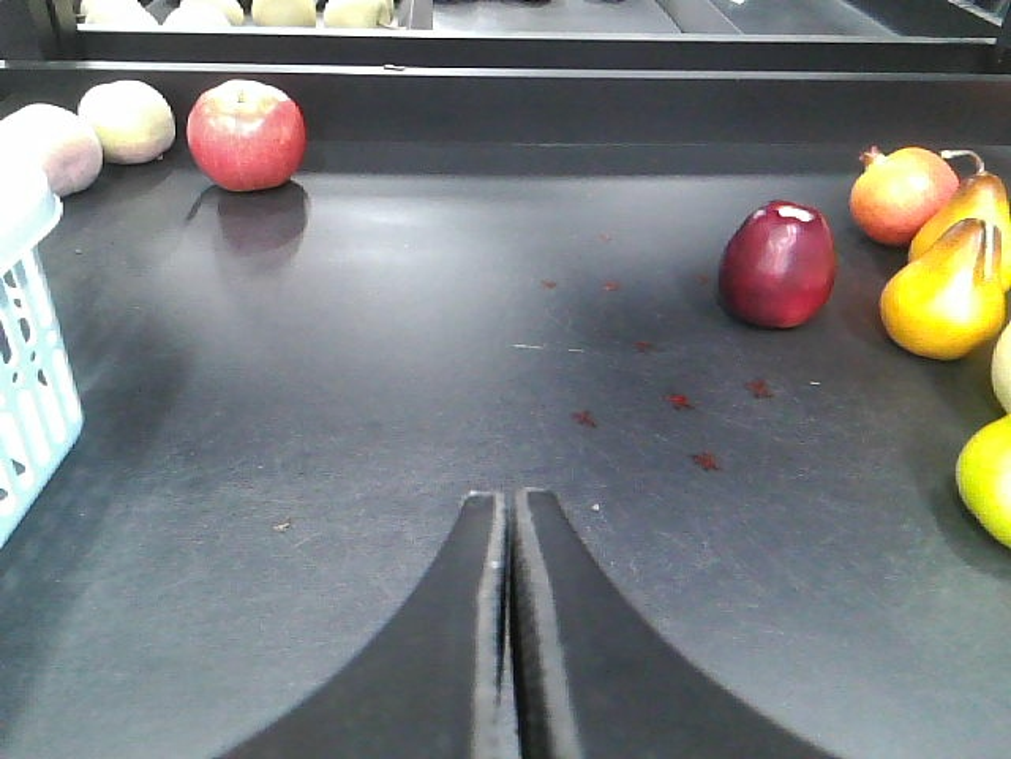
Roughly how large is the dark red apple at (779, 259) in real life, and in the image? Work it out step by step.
Actual span: about 8.6 cm
Edges: (763, 326), (794, 204)
Apparent span = sqrt((794 - 763)^2 + (326 - 204)^2) = 126 px
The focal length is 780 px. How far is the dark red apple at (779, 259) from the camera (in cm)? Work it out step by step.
Depth = focal length * actual span / apparent span = 780 * 8.6 / 126 = 53.2 cm
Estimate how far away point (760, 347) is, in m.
0.550
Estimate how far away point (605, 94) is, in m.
0.810
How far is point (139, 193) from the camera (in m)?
0.711
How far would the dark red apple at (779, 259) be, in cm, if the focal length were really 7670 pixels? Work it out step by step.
Depth = focal length * actual span / apparent span = 7670 * 8.6 / 126 = 523.5 cm
